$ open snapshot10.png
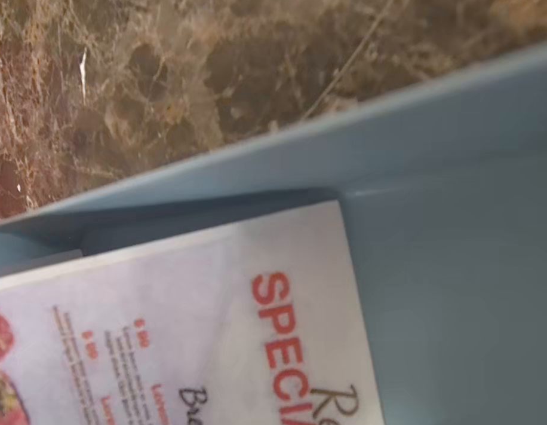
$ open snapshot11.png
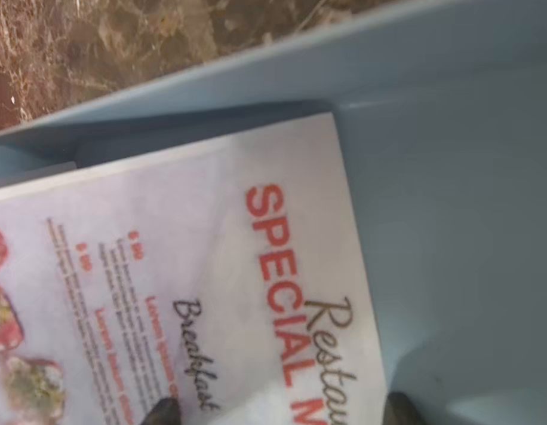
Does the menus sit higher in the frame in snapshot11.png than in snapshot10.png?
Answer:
yes
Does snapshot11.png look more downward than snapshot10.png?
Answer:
yes
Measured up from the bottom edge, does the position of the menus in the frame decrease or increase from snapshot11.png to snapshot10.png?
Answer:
decrease
